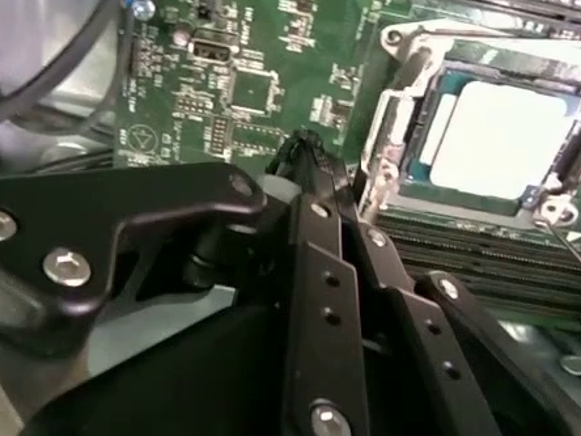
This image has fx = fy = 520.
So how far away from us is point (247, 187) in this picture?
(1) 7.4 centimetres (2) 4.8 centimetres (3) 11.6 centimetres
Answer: 3
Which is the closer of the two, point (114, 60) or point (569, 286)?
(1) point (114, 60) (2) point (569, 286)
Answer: 1
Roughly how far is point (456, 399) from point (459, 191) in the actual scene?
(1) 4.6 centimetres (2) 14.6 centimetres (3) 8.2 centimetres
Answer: 2
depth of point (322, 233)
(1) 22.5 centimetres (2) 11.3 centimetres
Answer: 2
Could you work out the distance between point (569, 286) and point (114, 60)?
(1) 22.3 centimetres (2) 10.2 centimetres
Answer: 1
